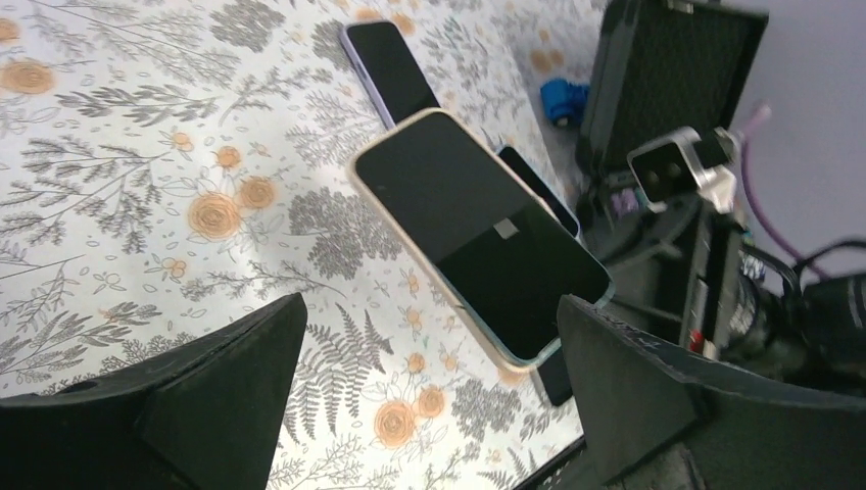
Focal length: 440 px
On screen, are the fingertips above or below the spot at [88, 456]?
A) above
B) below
A
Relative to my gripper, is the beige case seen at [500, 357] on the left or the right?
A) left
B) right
B
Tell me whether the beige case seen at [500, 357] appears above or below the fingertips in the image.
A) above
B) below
B
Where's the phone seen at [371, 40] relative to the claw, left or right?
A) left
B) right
A
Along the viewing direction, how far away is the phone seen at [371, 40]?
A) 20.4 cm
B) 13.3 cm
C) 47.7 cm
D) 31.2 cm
C
